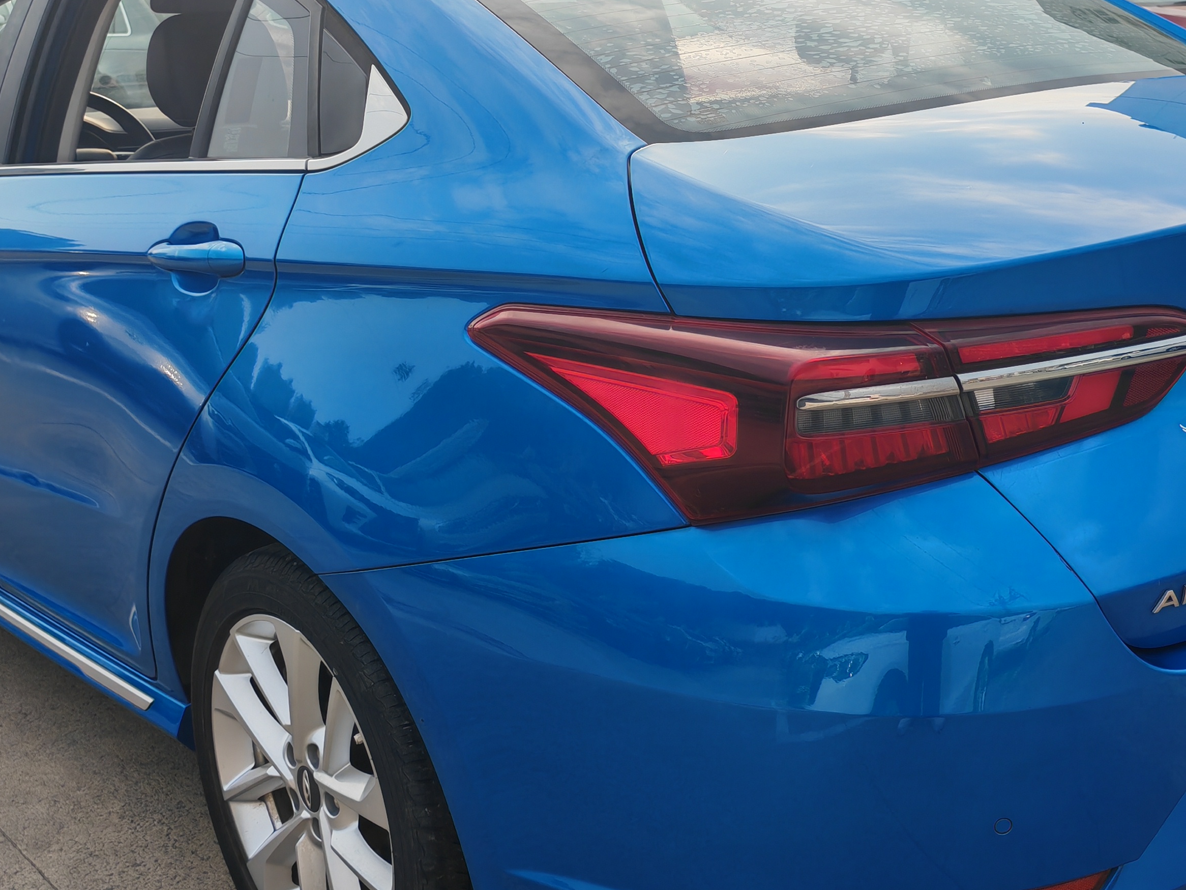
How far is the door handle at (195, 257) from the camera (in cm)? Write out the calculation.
Opposite edges: (148, 257), (244, 257)
Real size ≈ 11.3 cm
Size in the image = 244 − 148 = 96 px
Focal length ≈ 1610 px
Distance = focal length × real size / size in the image = 1610 × 11.3 / 96 = 189.5 cm
